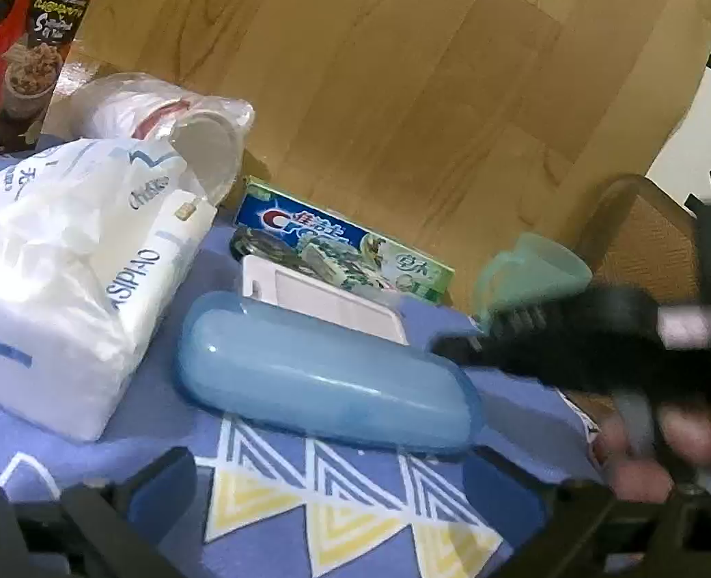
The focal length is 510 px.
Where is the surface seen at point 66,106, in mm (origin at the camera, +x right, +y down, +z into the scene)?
(-238, -157, 353)

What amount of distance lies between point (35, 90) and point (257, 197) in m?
0.194

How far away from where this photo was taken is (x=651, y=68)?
0.429 m

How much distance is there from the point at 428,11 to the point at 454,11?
0.96 inches

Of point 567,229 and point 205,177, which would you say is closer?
point 205,177

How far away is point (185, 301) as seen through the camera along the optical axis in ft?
0.794

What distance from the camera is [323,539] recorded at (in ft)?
0.508

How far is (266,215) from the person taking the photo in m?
0.390

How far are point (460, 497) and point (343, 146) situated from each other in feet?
1.141

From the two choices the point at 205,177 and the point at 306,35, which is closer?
the point at 205,177

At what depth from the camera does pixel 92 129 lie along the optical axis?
0.320 m

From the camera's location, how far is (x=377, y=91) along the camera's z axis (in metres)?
0.446

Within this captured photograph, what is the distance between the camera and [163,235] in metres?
0.190

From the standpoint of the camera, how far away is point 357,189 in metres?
0.483

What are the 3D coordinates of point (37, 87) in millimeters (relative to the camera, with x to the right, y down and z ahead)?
(-226, -151, 291)

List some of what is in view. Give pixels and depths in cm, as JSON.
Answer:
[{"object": "red snack box", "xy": [10, 31], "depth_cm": 23.7}, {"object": "blue oblong case", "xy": [324, 376], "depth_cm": 19.4}, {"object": "white tissue pack", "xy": [51, 283], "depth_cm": 11.9}, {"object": "wooden board", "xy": [358, 3], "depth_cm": 41.1}]

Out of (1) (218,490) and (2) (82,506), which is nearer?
(2) (82,506)

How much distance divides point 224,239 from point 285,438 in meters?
0.185
